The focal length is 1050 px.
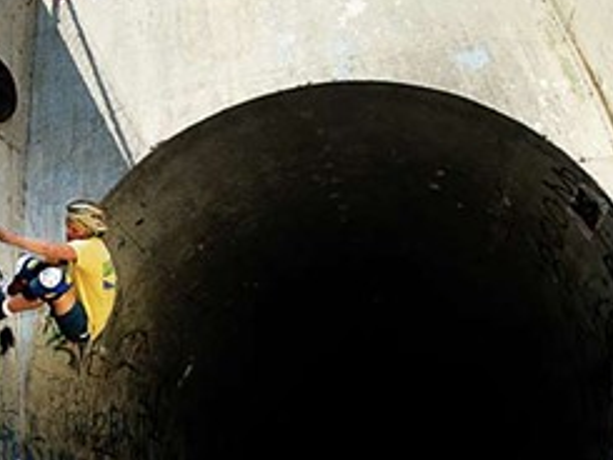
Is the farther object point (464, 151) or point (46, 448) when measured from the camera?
point (464, 151)

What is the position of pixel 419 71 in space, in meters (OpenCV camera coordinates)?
(0.82, -1.17, 8.00)

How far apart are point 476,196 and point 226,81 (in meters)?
2.38

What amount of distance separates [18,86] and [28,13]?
2.47 ft

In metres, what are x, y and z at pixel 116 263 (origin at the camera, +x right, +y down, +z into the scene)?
(-1.50, 0.26, 8.18)

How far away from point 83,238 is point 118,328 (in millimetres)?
1884

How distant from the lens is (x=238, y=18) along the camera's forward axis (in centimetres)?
841

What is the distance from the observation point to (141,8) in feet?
28.3

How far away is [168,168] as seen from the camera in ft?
26.9

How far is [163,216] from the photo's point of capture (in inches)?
336

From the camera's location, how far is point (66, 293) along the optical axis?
21.6 ft

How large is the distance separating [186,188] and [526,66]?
278 centimetres

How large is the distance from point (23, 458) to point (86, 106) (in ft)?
9.38

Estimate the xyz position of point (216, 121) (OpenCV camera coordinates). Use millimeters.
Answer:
(-703, -839, 8139)

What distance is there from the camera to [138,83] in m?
8.27

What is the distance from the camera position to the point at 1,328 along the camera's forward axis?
23.3 ft

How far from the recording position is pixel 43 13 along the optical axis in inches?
343

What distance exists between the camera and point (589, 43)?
765 centimetres

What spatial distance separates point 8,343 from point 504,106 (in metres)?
3.93
